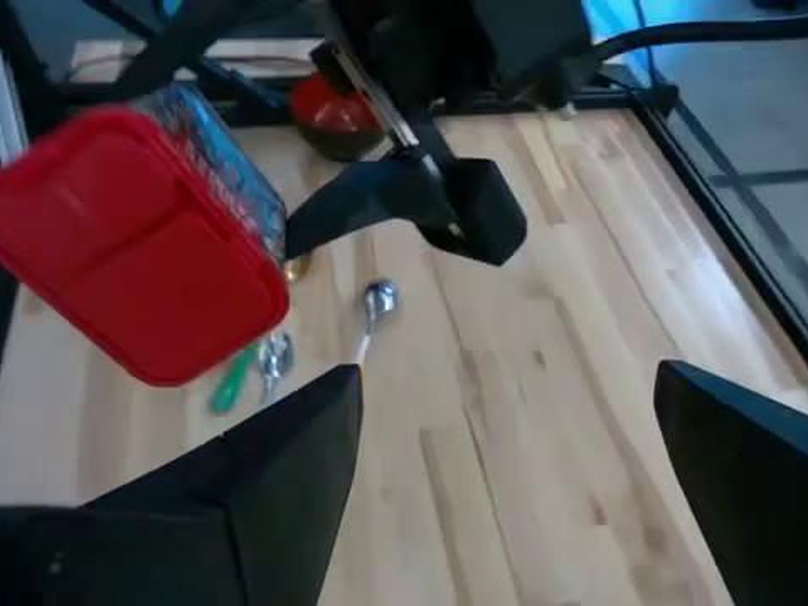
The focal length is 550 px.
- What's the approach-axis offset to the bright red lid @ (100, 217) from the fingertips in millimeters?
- 29 millimeters
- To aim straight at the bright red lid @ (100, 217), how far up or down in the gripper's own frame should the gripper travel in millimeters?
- up by 29 millimeters
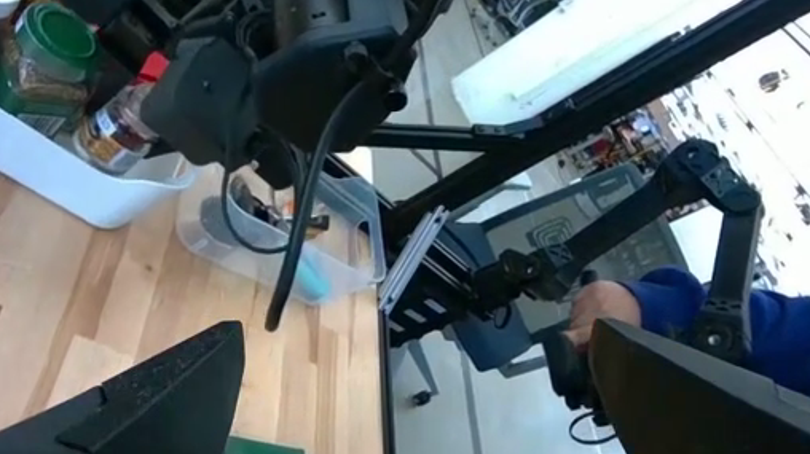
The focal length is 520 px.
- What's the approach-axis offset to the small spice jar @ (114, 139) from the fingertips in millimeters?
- 245 millimeters
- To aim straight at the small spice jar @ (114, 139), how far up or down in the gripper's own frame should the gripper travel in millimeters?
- up by 9 millimeters
